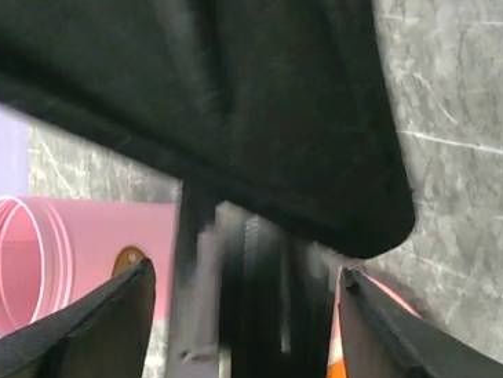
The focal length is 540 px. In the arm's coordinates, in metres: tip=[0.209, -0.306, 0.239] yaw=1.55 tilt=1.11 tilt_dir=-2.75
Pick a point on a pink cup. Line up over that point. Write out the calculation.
Pink cup: at (43, 250)
Going straight down, the gripper lands at: (495, 267)
Offset right in the image ≈ -0.237 m
Offset up in the image ≈ 0.008 m
Image right, in the arm's axes = (cos(yaw), sin(yaw)) = (cos(1.55), sin(1.55)) = (0.021, 1.000)
Image up, in the arm's axes = (-sin(yaw), cos(yaw)) = (-1.000, 0.021)
Move = offset right × image right + offset up × image up = -0.237 × (0.021, 1.000) + 0.008 × (-1.000, 0.021) = (-0.013, -0.237) m
Target = tip + move = (0.209, -0.306) + (-0.013, -0.237) = (0.196, -0.543) m
Distance to move = √((-0.013)² + (-0.237)²) = 0.237 m
Lined up to begin with (within 0.02 m)? 0.237 ≥ 0.02, so no
